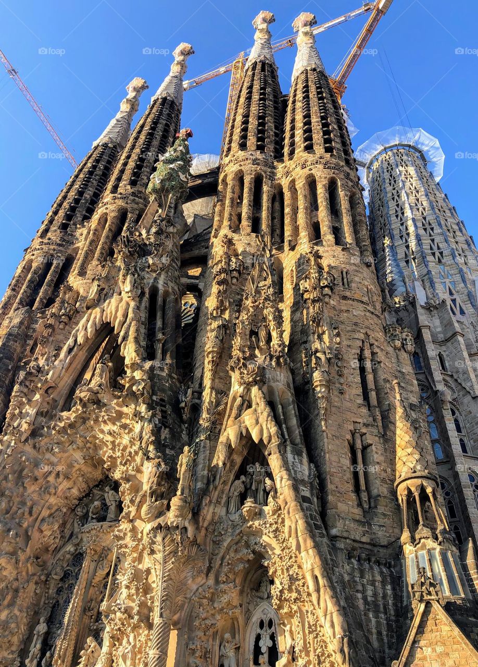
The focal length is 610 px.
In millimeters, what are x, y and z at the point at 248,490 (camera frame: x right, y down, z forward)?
(197, 3377, 13062)

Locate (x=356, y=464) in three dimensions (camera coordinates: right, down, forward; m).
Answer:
(2.70, 2.98, 13.84)

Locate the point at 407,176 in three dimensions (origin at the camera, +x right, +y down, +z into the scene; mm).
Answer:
(9297, -8636, 33406)

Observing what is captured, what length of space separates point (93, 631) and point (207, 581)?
4.24 meters

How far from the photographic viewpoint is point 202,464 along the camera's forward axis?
1400 centimetres

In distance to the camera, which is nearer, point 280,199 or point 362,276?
point 362,276

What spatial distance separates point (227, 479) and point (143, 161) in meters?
23.1

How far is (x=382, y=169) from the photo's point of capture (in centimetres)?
3522

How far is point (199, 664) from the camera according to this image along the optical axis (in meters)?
11.2

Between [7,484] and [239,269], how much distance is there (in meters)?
9.39

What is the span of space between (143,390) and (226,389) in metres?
2.15

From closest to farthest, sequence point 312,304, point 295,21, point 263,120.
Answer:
point 312,304 < point 263,120 < point 295,21

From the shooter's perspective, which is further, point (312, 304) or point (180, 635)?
point (312, 304)

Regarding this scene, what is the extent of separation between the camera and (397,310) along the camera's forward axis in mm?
22969

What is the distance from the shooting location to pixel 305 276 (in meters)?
17.8

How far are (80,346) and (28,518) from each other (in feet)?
17.3

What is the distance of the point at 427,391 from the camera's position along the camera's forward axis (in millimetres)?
20062

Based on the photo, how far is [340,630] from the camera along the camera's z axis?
32.9 feet

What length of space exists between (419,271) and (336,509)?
16.1 m

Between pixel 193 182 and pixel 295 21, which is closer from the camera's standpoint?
pixel 193 182

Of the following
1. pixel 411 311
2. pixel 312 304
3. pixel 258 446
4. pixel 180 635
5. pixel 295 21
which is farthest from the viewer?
pixel 295 21

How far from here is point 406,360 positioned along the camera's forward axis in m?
17.1

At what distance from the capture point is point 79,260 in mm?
25859
